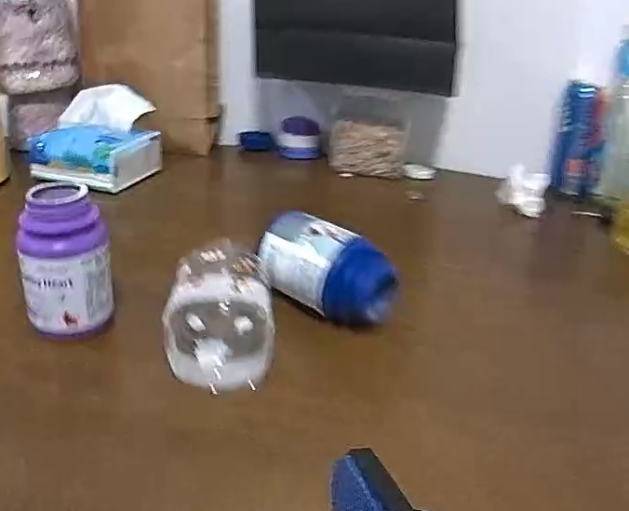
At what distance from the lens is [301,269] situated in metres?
0.40

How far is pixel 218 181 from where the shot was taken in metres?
0.68

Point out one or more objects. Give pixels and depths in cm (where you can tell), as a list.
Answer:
- clear glass jar [218, 314]
- purple jar [66, 262]: 34.0 cm
- blue-capped bottle [324, 254]: 39.7 cm
- wooden table [487, 414]: 34.6 cm

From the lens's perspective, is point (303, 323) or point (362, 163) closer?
point (303, 323)

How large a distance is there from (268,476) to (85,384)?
131mm

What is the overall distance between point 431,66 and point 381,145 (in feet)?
0.43

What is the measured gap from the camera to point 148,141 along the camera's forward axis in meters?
0.66

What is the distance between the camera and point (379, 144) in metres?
0.73

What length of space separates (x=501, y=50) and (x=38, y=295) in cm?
68.8

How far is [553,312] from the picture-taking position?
1.551 ft

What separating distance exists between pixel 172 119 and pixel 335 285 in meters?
0.48

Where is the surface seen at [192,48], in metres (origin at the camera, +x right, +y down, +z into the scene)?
(-0.154, -0.283, 0.735)

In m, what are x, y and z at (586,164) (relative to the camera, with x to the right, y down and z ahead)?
(0.400, -0.132, 0.755)

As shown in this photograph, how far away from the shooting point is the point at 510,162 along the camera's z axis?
2.683ft

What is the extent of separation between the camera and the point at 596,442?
1.082 ft

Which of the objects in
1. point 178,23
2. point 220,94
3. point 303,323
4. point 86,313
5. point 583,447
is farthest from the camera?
point 220,94

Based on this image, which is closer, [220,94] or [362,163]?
[362,163]

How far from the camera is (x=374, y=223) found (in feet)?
1.98
